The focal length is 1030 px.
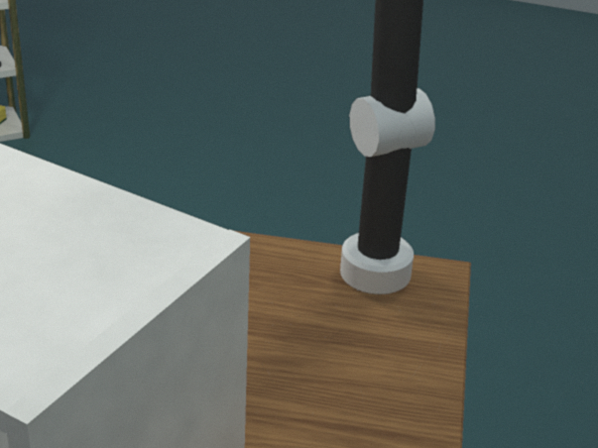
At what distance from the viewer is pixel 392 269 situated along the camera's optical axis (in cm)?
102.6

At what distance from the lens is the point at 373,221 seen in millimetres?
1012

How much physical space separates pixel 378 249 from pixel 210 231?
34.8 centimetres

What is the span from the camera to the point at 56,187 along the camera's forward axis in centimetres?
74.7

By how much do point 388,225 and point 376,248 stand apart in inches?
1.14

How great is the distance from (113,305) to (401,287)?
46.5 centimetres

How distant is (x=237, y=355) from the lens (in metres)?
0.747

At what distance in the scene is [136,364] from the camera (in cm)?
62.5

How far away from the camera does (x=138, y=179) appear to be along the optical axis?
247.0cm

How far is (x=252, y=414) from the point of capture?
890 millimetres

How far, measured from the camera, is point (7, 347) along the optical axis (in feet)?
1.960

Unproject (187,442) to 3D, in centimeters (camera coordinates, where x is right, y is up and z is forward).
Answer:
(-7.8, -15.3, 72.2)

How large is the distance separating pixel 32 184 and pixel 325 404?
32.6 cm

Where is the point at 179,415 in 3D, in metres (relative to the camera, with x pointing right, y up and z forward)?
(-0.081, -0.130, 0.697)

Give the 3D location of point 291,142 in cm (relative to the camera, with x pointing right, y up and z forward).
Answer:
(-2.0, 21.1, 266.4)

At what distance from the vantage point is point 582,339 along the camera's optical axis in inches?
80.27
